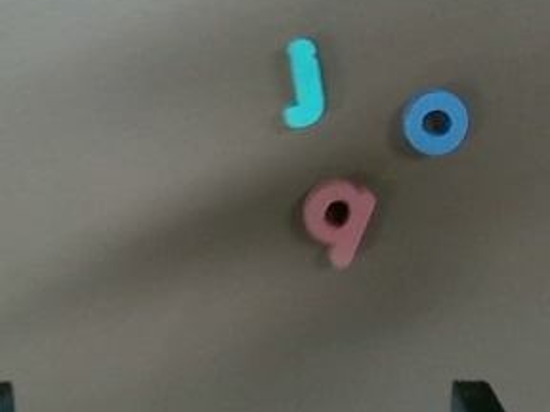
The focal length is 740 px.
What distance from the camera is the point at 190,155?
29.2cm

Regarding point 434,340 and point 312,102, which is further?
point 434,340

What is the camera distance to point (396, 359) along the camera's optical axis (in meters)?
0.33

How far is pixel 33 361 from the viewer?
12.33 inches

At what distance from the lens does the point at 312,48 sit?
277 millimetres

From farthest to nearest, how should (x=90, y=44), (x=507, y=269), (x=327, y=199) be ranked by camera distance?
(x=507, y=269) → (x=327, y=199) → (x=90, y=44)

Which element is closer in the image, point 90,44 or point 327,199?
point 90,44

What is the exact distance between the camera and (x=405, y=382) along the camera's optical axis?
331 millimetres

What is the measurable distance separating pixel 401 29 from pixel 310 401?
16.3 cm

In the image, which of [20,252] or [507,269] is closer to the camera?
[20,252]

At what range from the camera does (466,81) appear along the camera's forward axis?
11.49 inches

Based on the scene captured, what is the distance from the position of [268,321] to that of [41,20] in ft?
0.50

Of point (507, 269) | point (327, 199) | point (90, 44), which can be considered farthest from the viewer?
point (507, 269)

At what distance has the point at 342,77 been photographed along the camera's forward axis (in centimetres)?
28.7

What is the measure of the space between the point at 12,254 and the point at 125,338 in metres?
0.06

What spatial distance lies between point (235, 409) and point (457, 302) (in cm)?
10.5

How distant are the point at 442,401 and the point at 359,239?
0.09 meters

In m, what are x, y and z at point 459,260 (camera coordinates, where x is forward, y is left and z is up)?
(0.316, -0.078, -0.022)

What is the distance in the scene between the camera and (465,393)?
147 mm

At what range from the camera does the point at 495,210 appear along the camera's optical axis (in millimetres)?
310

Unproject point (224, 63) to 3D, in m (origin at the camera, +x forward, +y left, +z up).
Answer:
(0.281, 0.019, 0.055)

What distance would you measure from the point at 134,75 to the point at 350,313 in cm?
13.3

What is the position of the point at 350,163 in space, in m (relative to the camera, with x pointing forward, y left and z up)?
(0.299, -0.031, 0.018)
